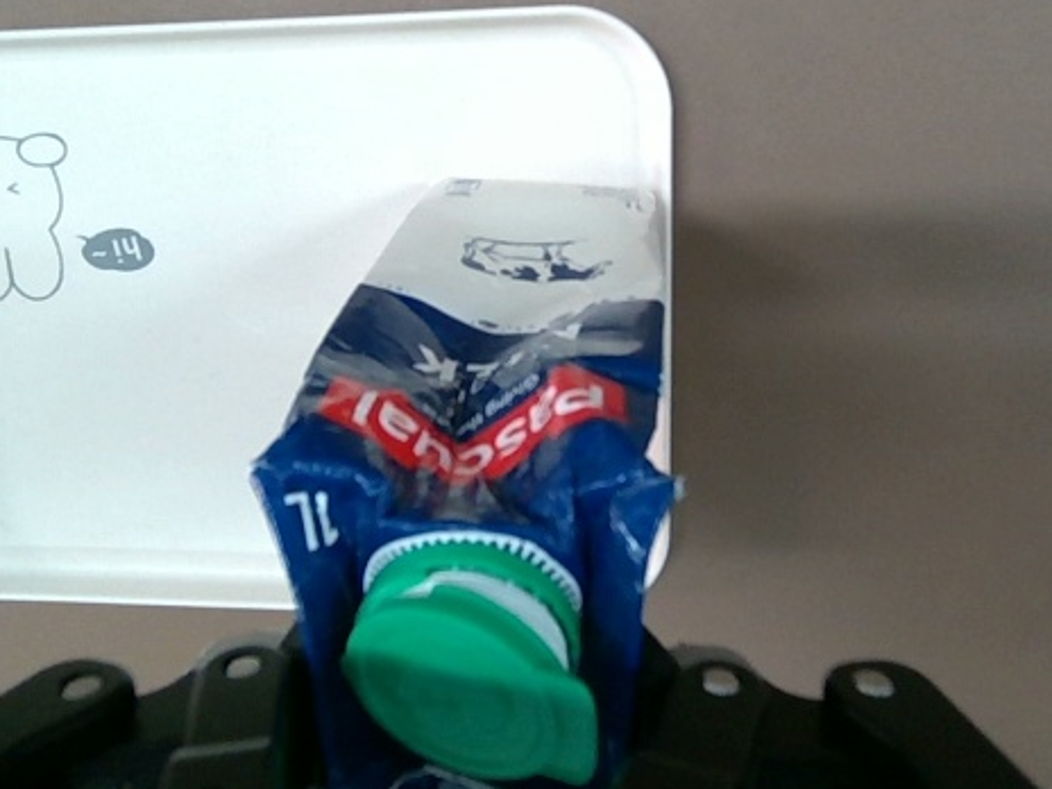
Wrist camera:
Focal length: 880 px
Operator: To pick up the green cap, how wide is it across? In meters, please.
Robot: 0.029
Operator: Give me the depth of the milk. In meters, please.
Robot: 0.129
Operator: What's the depth to the tray? In meters, please.
Robot: 0.337
